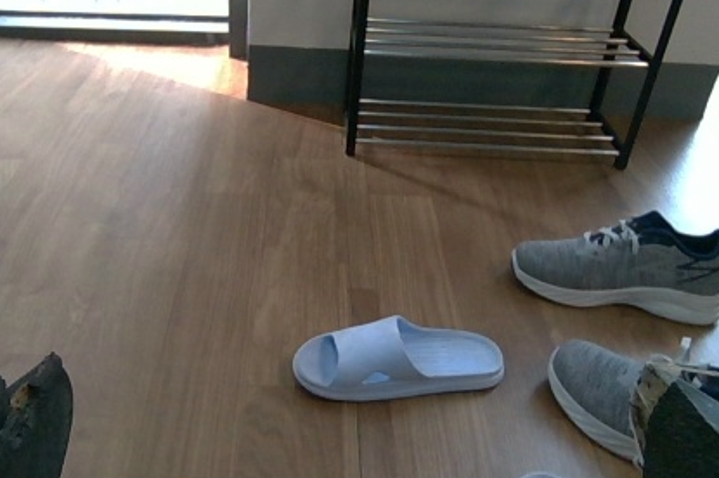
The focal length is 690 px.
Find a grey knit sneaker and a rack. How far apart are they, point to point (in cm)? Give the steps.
Grey knit sneaker: at (655, 269), depth: about 83.9 cm
Rack: at (536, 130), depth: about 133.3 cm
Difference in the image plane: about 24.7 cm
Depth difference = 133.3 - 83.9 = 49.4 cm
Distance = sqrt(difference in the image plane^2 + depth difference^2) = sqrt(24.7^2 + 49.4^2) = 55.2 cm
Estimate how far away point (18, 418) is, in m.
0.08
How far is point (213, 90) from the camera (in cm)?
149.9
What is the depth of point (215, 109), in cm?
141.8
